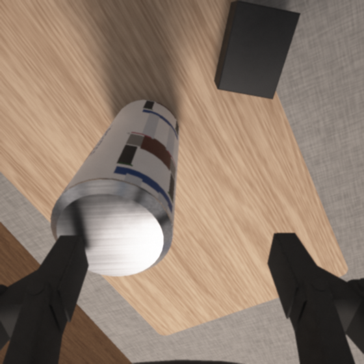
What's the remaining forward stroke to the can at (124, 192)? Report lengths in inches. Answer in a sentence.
Along where the gripper points, the separation between its tips and the can at (124, 192) is 0.3 inches.
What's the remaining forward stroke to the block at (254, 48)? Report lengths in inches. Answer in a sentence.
Along where the gripper points, the separation between its tips and the block at (254, 48) is 4.3 inches.
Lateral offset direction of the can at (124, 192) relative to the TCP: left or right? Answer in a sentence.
To reach the can at (124, 192), the hand has to go left.
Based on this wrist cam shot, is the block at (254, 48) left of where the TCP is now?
no
